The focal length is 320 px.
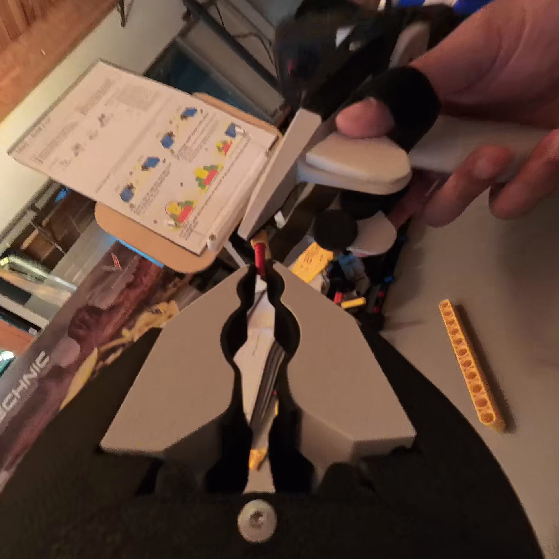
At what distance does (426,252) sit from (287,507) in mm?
265

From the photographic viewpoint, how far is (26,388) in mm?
424

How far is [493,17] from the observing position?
5.46 inches

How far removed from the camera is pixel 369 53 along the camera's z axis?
0.513 ft

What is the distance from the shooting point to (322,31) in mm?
216

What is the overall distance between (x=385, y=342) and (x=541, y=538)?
0.105 meters

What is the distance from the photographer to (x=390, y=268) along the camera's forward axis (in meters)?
0.301

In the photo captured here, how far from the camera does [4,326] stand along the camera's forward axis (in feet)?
6.934

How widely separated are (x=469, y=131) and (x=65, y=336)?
0.532m

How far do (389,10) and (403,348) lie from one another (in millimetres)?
196

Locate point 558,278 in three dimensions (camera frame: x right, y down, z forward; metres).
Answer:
(0.144, 0.001, 0.175)

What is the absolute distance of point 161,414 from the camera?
67 millimetres

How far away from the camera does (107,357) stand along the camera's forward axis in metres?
0.479

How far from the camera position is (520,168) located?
0.159m

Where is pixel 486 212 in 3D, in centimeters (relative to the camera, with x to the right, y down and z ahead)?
(15.1, -4.7, 24.8)

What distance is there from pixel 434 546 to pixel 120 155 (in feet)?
2.313

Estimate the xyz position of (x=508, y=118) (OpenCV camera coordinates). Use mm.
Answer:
(108, -75, 164)

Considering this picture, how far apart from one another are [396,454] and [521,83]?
16.2cm
